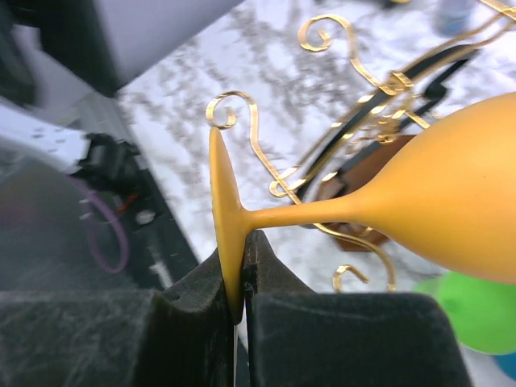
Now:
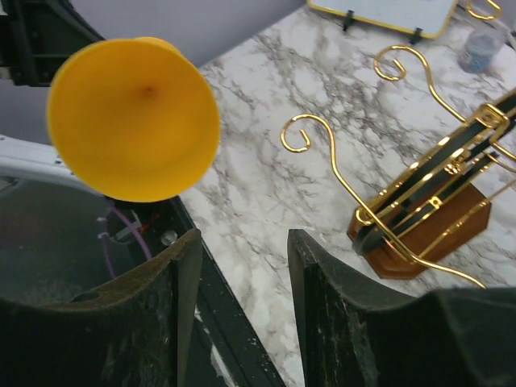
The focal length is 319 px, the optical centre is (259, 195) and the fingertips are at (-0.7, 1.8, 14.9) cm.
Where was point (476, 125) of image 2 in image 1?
[379, 94]
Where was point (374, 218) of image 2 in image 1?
[285, 191]
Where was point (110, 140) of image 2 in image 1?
out of view
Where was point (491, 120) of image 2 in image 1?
[393, 88]
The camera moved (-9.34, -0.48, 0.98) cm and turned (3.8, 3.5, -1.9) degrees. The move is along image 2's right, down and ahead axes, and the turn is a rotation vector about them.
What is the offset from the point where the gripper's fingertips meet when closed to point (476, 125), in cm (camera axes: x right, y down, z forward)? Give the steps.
Match in image 1: (379, 94)
Lens distortion: small
Corrected for the turn = (379, 94) rotated by (-3.8, -3.5, 1.9) degrees = (358, 122)
Parallax in x = 358 - 476 = -118 px
Pixels from centre = 358 - 259 = 99 px
Depth = (focal length * move right - pixels from centre * move ahead) / parallax = (319 * (-9.34) - 99 * 0.98) / (-118) = (-2979.46 - 97.02) / (-118) = -3076.48 / (-118) = 26.1 cm
Right of the camera ≈ 18.0 cm
Down from the camera ≈ -5.8 cm
From the fingertips = (right, down, depth) - fingertips = (18.0, -5.8, 26.1) - (-0.7, 1.8, 14.9) = (18.7, -7.6, 11.2) cm
Would closing now pinch that exact spot? no
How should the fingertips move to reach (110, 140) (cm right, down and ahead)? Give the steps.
Match in image 1: out of view, so can't triangulate
Depth ≈ 17.3 cm
Right of the camera = (x - centre x) * depth / focal length = (110 - 259) * 17.3 / 319 = -8.1 cm
Down from the camera = (y - centre y) * depth / focal length = (140 - 195) * 17.3 / 319 = -3.0 cm
From the fingertips = (right, down, depth) - fingertips = (-8.1, -3.0, 17.3) - (-0.7, 1.8, 14.9) = (-7.4, -4.8, 2.4) cm
Would closing now pinch that exact spot? no
